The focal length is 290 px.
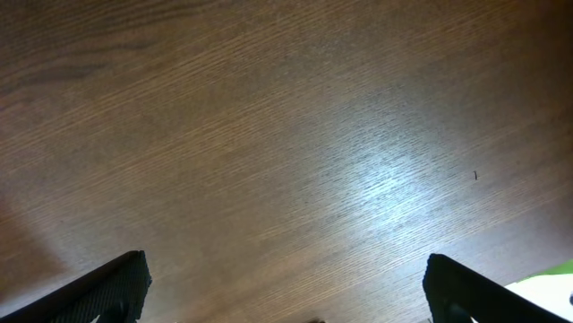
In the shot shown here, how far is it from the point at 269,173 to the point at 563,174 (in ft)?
0.963

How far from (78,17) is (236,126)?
0.133 meters

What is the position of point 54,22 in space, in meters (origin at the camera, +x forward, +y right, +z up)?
(0.202, -0.161, 0.096)

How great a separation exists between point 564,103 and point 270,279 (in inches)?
12.61

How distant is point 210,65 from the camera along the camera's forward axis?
22.1cm

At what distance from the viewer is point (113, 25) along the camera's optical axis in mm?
206

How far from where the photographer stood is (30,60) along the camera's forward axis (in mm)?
208

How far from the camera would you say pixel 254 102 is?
234 millimetres

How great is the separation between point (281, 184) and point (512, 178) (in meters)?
0.229

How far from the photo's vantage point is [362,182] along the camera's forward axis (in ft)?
0.878

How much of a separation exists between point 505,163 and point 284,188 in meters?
0.215

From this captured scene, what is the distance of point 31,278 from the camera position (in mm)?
265

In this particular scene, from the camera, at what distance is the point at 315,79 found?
233 millimetres

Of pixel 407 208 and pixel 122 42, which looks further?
pixel 407 208

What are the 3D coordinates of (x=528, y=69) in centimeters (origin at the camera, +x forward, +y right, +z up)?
(24.8, 21.1, 7.8)

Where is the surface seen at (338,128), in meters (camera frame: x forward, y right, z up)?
(0.248, 0.047, 0.027)

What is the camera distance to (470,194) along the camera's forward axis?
28.4cm

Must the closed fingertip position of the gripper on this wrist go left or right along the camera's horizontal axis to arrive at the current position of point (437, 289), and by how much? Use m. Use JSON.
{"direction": "right", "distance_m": 0.047}

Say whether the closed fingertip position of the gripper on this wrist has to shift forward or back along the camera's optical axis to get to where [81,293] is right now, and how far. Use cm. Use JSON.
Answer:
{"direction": "back", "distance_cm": 2.9}

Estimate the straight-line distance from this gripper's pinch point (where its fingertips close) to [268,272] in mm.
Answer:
210

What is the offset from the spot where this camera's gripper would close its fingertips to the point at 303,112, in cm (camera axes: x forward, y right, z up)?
(14.6, 1.7, 7.4)

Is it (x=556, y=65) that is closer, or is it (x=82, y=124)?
(x=82, y=124)

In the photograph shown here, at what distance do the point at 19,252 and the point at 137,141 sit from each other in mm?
152

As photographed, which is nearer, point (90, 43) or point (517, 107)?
point (90, 43)

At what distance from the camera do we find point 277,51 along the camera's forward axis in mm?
223
